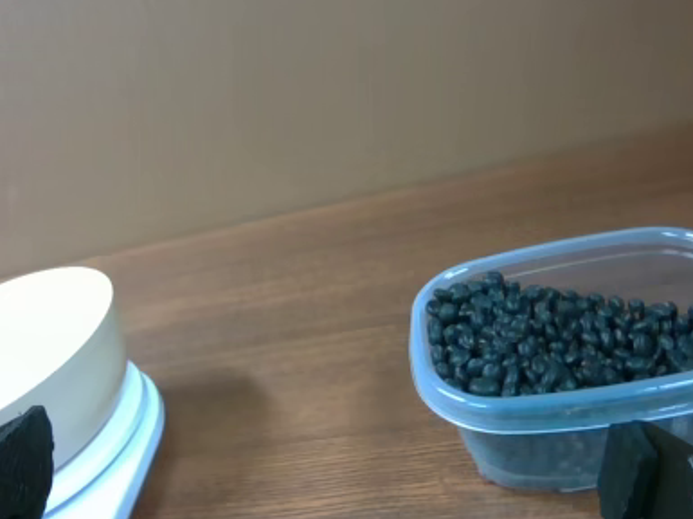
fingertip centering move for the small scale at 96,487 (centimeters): left: 13.4 / down: 19.1
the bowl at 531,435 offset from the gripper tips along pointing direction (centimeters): 11.1
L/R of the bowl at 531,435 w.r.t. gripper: right
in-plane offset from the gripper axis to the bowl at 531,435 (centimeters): right: 7.9 / down: 10.3
